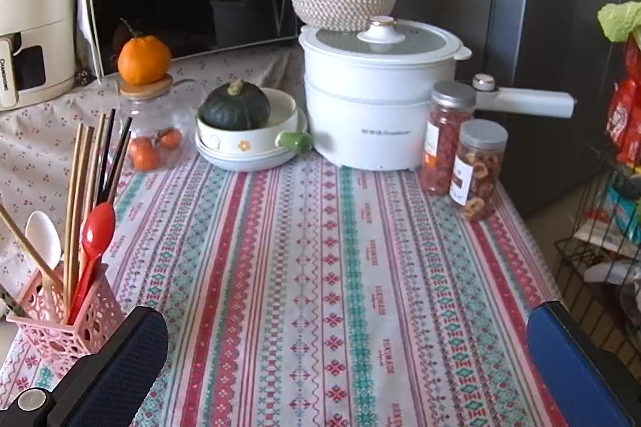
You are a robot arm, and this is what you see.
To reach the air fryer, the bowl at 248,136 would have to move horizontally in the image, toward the left.
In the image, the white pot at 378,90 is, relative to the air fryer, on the right.
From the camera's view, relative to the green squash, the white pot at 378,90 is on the right.
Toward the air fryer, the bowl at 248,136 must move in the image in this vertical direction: up.
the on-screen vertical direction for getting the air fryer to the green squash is down
